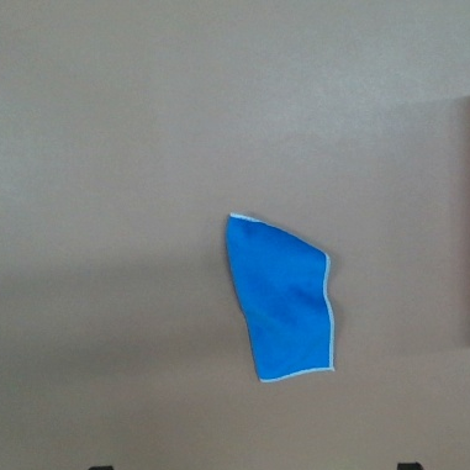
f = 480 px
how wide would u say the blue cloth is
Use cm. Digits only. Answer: 11.7
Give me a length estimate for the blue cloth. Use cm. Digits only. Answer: 21.1
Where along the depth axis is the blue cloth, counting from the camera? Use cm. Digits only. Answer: 62.4
